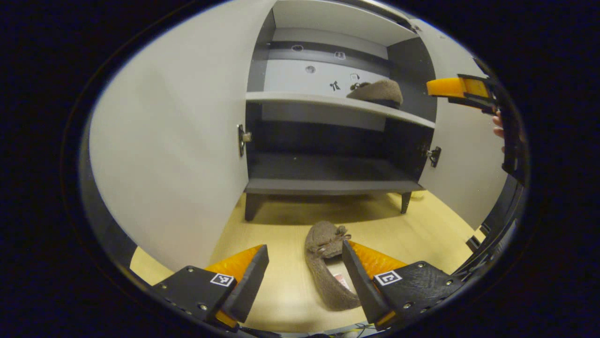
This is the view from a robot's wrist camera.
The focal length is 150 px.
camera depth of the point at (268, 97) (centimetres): 23.9
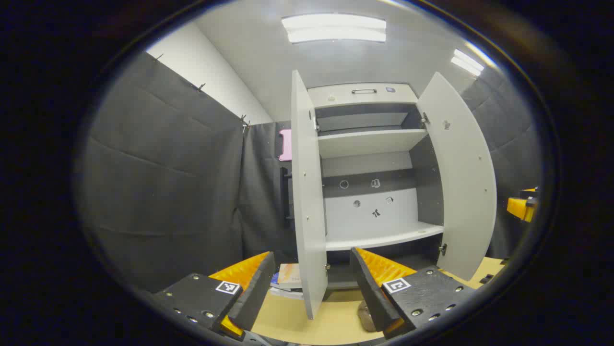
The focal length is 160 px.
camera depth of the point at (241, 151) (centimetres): 130.7
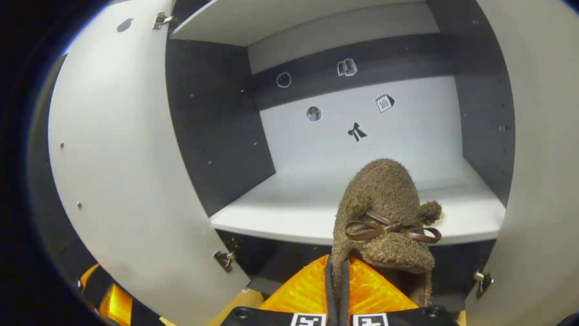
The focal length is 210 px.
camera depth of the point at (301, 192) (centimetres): 40.2
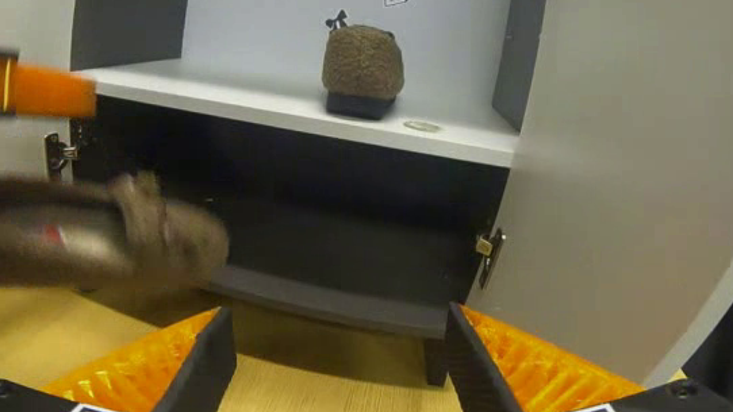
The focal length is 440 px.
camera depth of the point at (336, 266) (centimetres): 49.6
